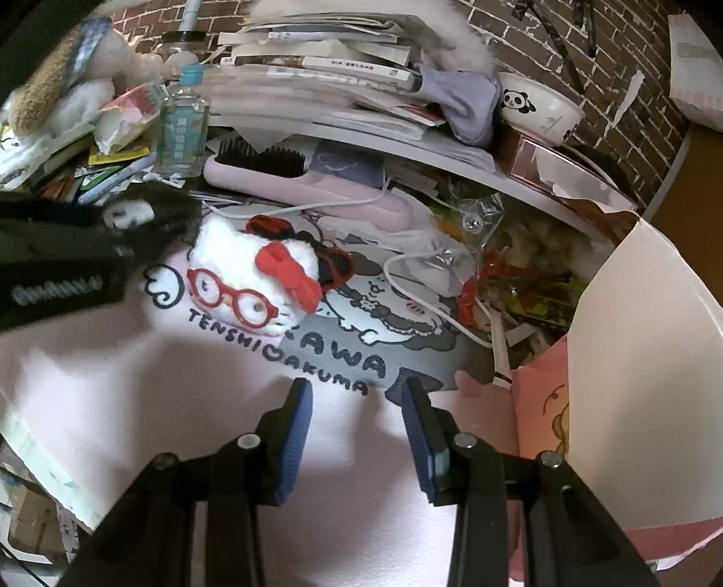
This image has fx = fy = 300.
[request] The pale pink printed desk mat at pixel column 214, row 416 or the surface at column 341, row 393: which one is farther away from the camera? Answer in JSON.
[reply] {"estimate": "surface at column 341, row 393"}
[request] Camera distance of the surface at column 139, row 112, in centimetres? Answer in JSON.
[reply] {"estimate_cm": 18.7}
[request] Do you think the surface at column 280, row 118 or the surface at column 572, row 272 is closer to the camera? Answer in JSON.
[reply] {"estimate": "surface at column 280, row 118"}
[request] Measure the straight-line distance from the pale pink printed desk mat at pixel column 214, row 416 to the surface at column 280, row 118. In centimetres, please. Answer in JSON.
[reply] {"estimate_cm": 25.7}
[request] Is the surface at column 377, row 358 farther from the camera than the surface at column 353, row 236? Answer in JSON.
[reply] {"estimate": false}
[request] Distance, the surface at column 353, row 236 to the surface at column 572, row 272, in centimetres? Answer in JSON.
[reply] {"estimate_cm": 28.7}
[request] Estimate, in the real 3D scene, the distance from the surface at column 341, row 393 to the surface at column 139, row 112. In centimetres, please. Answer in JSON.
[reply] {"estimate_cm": 31.6}
